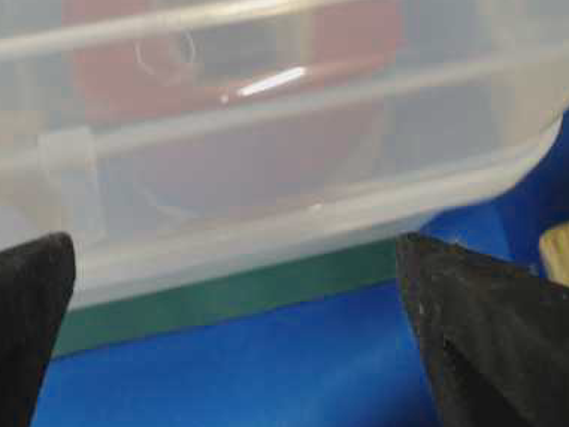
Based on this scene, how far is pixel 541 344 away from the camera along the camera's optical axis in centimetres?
10.0

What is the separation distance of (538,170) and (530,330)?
0.658 feet

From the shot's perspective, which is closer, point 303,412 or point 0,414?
point 0,414

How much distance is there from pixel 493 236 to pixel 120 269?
0.412ft

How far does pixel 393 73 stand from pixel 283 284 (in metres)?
0.13

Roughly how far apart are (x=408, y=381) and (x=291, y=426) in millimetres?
36

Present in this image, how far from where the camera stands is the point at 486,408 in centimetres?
12.8

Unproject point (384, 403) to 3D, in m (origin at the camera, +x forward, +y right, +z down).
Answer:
(0.276, 0.028, 0.054)

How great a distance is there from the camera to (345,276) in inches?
11.24

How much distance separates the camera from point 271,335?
0.917 feet

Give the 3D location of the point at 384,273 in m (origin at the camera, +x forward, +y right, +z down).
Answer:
(0.287, 0.029, 0.018)

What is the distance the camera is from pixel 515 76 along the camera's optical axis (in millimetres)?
171

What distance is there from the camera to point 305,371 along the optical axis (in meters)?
0.28

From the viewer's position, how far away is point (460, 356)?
132mm

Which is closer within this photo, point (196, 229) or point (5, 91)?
point (5, 91)

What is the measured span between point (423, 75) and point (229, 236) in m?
0.07

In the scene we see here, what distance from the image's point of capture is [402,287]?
0.16 m

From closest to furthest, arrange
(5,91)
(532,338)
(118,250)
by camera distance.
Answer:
(532,338) → (5,91) → (118,250)

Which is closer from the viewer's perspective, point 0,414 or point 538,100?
point 0,414

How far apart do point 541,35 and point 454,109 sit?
0.02m

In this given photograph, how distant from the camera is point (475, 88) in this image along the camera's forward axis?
0.566 ft

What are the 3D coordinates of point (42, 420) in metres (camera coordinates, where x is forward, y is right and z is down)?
(0.266, -0.067, 0.057)

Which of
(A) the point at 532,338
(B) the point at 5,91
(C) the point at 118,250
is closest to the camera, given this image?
(A) the point at 532,338
